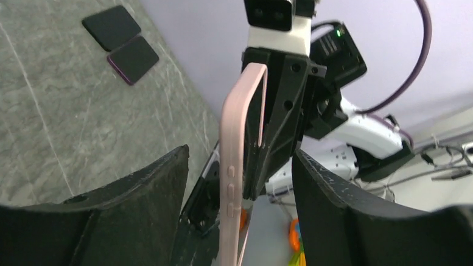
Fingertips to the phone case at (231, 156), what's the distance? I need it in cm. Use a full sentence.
The phone case at (231, 156) sits 2.1 cm from the gripper's fingertips.

